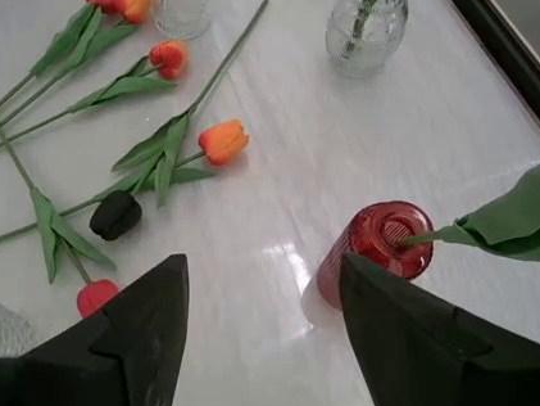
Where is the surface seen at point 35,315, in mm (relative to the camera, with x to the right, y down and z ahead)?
(-195, 93, 327)

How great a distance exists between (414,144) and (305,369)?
0.765 ft

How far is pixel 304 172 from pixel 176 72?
0.547 ft

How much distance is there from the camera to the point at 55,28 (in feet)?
1.496

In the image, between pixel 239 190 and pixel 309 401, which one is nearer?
pixel 309 401

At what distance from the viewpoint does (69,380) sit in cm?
4.1

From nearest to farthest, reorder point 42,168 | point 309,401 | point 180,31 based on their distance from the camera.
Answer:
point 309,401
point 42,168
point 180,31

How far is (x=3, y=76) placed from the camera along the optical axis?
1.393 ft

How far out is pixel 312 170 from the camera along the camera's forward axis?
398mm

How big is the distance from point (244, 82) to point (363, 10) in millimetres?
132

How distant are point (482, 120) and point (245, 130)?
23.3 cm

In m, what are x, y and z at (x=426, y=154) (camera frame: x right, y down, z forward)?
(0.147, -0.046, 0.412)

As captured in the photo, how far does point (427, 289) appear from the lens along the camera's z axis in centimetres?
35.9

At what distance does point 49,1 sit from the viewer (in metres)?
0.473

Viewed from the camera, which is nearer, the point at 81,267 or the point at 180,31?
the point at 81,267

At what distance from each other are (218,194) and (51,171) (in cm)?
16.3

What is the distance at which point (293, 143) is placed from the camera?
1.342 feet

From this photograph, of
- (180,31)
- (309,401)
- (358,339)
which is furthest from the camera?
(180,31)

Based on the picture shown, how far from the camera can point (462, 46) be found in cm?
47.0

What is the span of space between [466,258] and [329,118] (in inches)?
6.97

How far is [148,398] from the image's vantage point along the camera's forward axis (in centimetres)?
6.8

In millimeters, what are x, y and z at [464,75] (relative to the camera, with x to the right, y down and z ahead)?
(201, -133, 454)

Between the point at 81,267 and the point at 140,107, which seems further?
the point at 140,107
